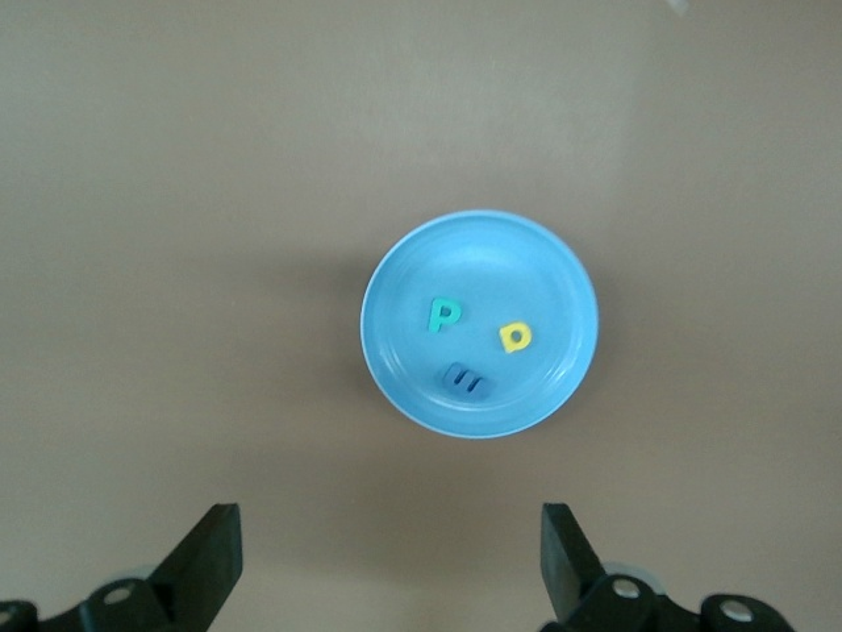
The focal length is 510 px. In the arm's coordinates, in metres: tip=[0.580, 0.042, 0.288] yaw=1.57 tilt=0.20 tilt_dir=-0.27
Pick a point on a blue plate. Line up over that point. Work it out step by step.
Blue plate: pixel (482, 244)
Where the gripper would land: (430, 301)
Gap right in the image: about 0.043 m
Gap up in the image: about 0.048 m
Image right, in the arm's axes = (cos(yaw), sin(yaw)) = (cos(1.57), sin(1.57)) = (0.001, 1.000)
Image up, in the arm's axes = (-sin(yaw), cos(yaw)) = (-1.000, 0.001)
Move = gap right * image right + gap up * image up = 0.043 * (0.001, 1.000) + 0.048 * (-1.000, 0.001) = (-0.048, 0.043) m
Goal = tip + move = (0.580, 0.042) + (-0.048, 0.043) = (0.532, 0.085) m
Distance to move = sqrt((-0.048)^2 + 0.043^2) = 0.064 m
Lined up already (within 0.02 m)? 0.064 >= 0.02, so no
